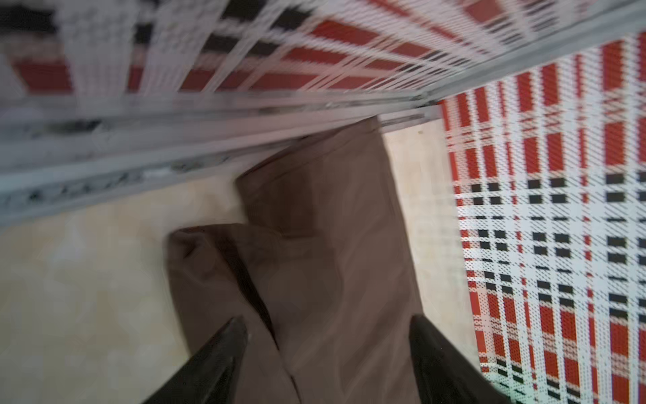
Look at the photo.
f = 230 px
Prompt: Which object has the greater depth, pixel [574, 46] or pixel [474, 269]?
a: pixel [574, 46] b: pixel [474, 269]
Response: b

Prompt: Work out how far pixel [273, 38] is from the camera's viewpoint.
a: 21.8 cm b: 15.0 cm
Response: b

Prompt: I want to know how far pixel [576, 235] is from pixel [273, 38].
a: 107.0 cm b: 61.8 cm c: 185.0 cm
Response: b

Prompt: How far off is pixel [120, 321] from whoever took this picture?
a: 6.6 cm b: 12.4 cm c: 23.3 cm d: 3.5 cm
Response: b

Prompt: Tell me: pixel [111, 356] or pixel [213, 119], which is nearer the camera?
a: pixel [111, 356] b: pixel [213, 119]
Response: a

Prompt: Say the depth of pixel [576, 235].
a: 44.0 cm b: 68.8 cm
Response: a

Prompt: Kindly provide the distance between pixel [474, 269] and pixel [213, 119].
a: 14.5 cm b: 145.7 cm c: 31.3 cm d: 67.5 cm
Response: d

